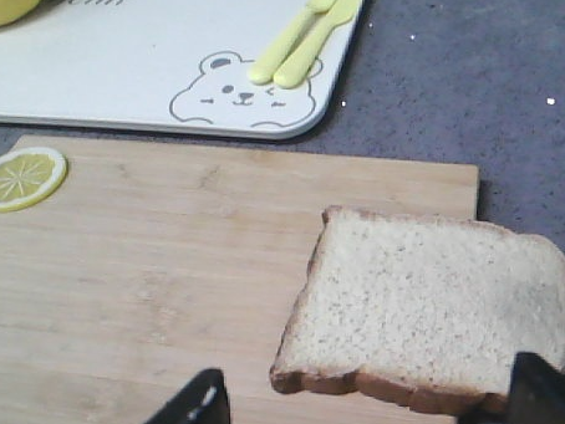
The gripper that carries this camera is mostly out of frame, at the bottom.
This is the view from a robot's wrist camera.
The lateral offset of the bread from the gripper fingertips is 2 cm to the right.
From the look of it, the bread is 30 cm from the camera.
